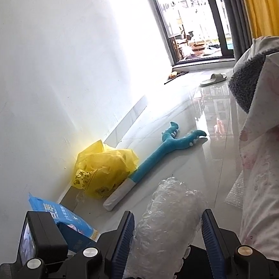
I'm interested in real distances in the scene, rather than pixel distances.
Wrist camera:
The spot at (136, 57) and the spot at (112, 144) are 79 cm apart.
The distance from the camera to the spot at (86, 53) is 110 cm.
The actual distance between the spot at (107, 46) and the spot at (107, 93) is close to 35 cm.
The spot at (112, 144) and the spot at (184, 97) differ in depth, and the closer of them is the spot at (112, 144).
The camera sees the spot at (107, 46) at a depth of 126 cm.
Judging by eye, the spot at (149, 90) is 173 cm from the camera.
